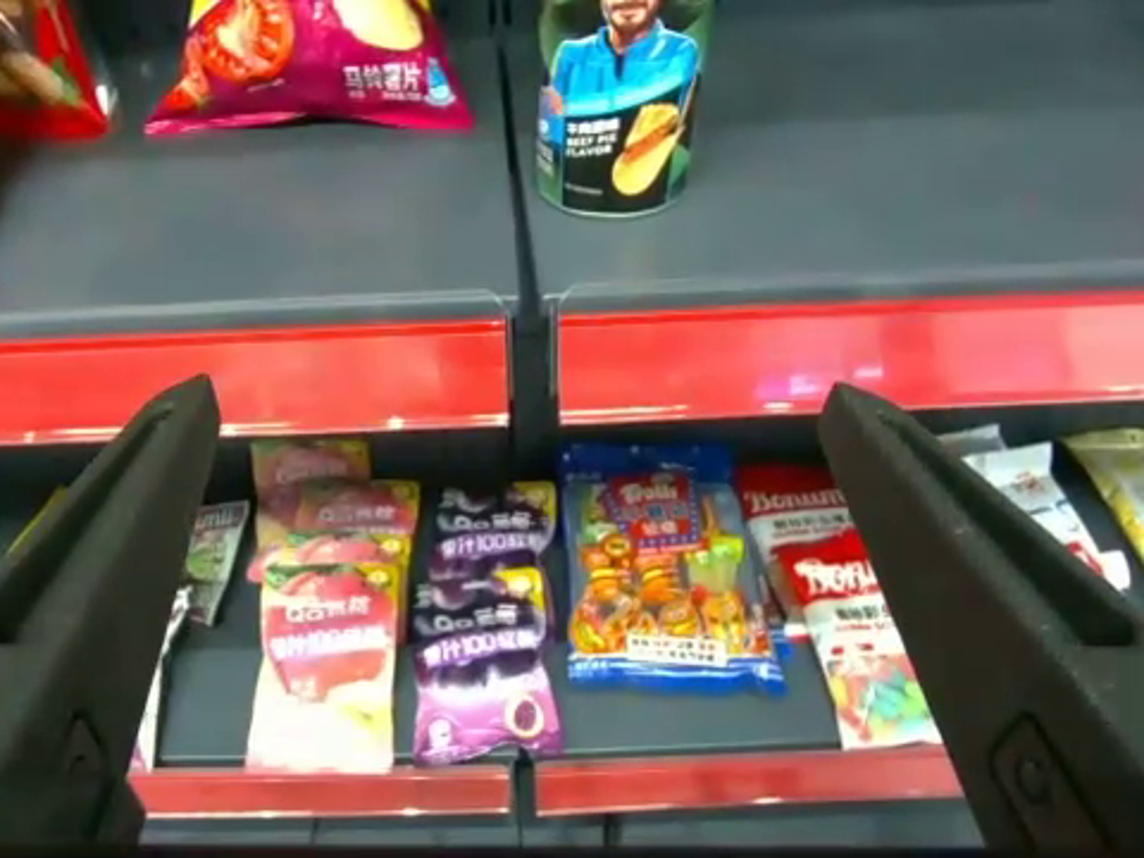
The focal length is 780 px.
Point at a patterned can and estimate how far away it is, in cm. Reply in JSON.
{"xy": [623, 96], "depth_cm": 28.9}
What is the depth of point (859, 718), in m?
0.571
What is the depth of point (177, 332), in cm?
28.5
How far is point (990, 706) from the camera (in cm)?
8.6
